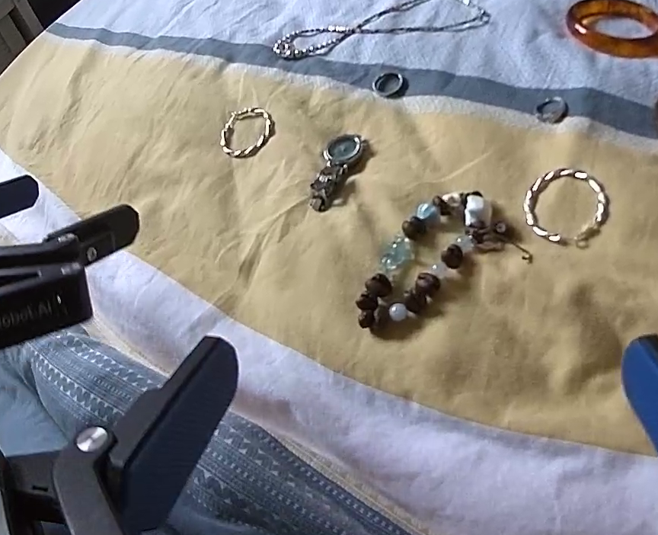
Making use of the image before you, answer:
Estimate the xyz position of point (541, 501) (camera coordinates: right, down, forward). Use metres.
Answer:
(0.071, 0.088, 0.142)

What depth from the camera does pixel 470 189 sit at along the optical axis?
8.77 inches

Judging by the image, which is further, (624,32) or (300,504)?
(624,32)

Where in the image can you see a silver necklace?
(380, 25)

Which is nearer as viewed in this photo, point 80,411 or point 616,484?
point 616,484

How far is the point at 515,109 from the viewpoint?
0.241 meters

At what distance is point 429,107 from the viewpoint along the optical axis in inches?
10.41

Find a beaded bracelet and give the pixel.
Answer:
(429, 262)

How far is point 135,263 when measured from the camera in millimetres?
273

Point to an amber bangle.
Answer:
(621, 27)

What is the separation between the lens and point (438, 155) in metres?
0.242

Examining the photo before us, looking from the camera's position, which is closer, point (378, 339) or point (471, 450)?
point (471, 450)

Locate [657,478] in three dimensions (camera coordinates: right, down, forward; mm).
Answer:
(113, 84, 128)

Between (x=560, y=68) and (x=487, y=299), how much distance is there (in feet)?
0.541

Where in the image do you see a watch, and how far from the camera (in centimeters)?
[336,163], 26.2 centimeters

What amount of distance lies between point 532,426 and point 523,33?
0.845ft

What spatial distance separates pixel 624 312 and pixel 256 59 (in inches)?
12.71

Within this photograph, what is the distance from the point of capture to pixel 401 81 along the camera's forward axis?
28.6 cm

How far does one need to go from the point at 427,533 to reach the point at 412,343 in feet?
0.261

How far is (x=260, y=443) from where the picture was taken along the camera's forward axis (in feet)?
0.595

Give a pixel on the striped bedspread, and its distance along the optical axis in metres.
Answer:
(514,413), 0.164 metres

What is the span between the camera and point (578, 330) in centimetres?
17.1
